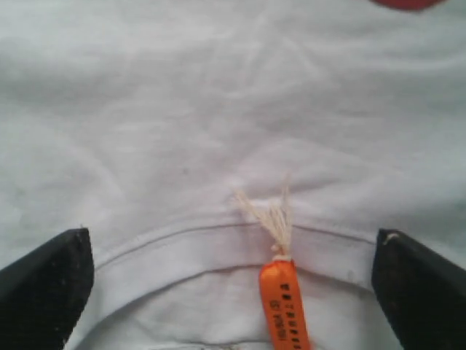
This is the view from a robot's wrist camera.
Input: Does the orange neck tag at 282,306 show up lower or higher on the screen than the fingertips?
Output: lower
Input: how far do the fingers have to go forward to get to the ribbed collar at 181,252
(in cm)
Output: 2.1 cm
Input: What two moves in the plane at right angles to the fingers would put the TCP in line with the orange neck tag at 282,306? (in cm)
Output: 1.6 cm to the right / 1.8 cm down
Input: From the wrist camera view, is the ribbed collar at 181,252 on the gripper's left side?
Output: yes
